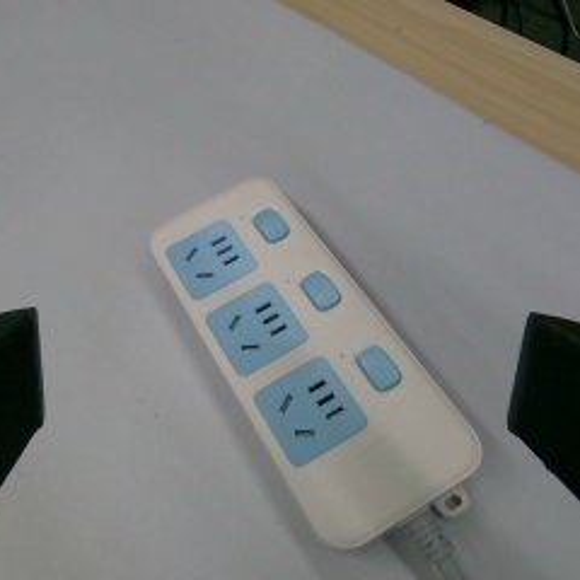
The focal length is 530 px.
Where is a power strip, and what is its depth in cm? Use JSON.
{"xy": [370, 441], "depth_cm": 19.8}
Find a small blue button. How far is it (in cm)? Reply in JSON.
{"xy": [378, 366], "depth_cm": 21.0}
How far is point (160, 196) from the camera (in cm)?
30.5
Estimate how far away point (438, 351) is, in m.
0.240
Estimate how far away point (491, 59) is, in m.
0.339
